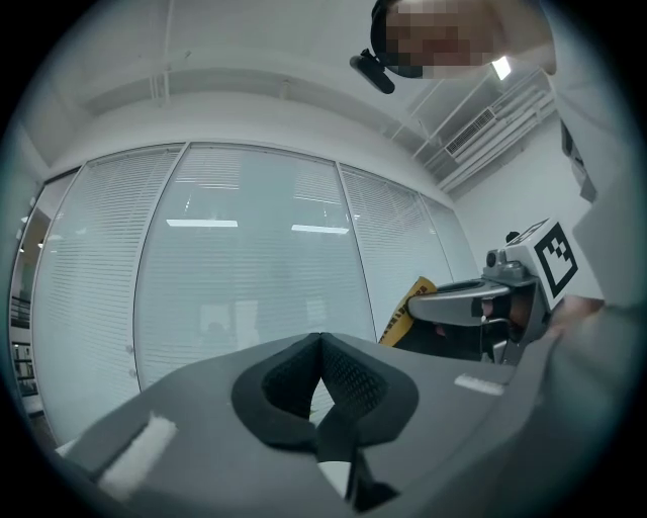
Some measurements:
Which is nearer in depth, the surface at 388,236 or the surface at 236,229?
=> surface at 236,229
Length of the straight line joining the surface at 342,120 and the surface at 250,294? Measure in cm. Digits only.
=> 218.5
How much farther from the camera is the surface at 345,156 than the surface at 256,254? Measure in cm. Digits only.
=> 57.0
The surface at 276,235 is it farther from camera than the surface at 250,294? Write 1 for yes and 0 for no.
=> 1
